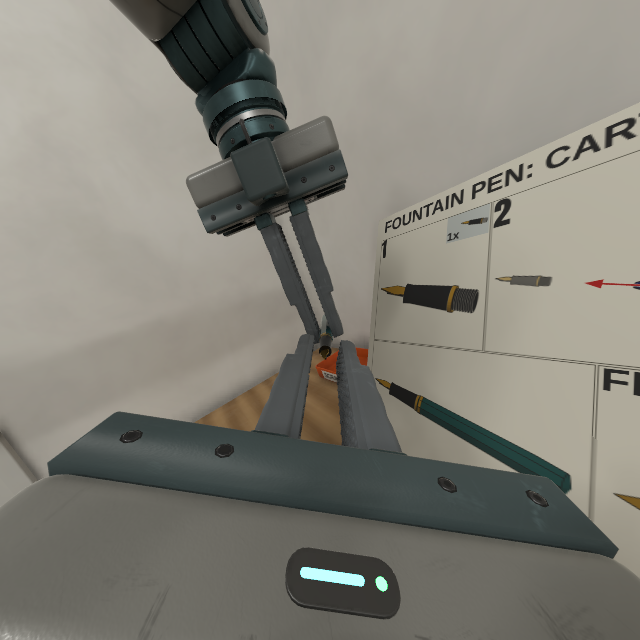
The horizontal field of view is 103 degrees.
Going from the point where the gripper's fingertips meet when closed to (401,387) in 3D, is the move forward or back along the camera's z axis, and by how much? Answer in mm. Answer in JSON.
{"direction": "forward", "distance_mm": 80}

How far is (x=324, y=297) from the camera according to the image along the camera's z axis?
240mm

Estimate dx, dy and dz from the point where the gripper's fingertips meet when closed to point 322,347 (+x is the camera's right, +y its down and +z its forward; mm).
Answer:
(-2, -3, 1)

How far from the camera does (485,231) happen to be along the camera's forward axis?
0.226 metres

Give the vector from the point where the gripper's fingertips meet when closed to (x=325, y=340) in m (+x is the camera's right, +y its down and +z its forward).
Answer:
(0.000, -0.008, 0.012)

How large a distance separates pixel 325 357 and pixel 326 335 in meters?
0.042

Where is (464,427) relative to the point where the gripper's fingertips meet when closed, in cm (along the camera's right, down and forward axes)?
(12.4, 7.0, 1.8)

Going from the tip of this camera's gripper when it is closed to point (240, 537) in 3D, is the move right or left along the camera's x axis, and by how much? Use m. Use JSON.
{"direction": "left", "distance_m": 0.019}

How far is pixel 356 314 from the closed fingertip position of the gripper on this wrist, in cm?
40.0

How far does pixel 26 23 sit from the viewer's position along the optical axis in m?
0.461

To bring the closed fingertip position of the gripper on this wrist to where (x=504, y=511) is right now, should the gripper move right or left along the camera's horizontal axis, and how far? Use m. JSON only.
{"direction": "right", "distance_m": 0.040}

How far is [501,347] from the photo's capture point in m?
0.206

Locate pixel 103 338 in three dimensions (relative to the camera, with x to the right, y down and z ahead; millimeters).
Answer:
(-444, 38, 521)

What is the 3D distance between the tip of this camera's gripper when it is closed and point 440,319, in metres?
0.128

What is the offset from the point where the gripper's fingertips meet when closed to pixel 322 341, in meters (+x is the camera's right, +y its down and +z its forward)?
(-0.002, -0.007, 0.012)

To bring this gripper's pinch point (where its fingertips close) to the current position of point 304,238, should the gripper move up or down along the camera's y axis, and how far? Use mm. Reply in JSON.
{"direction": "up", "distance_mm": 98}

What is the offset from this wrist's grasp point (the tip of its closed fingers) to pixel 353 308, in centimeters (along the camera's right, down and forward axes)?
(7.4, -5.2, 38.9)

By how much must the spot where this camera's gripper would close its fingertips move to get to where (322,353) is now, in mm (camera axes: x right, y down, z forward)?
(-2, 1, -6)
